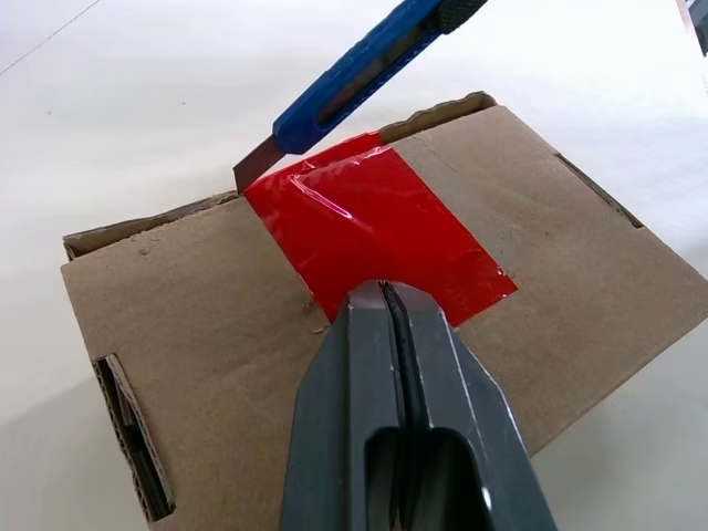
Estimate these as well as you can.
> Can you tell me whether the surface at (354, 219) or the surface at (165, 440) is closer to the camera?
the surface at (165, 440)
> distance from camera to the surface at (210, 433)?
3.4 inches
> closest to cam between the surface at (227, 458) and the surface at (335, 231)?
the surface at (227, 458)
> Depth reading at the surface at (605, 325)?
4.3 inches
> How far from the camera would you say the surface at (253, 170) is?
5.0 inches
> Please estimate how far the surface at (605, 325) lies from the surface at (354, 219).
2.8 inches
